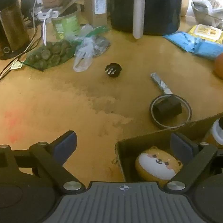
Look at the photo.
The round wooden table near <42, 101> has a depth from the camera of 16 inches.
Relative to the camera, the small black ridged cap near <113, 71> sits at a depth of 17 inches.
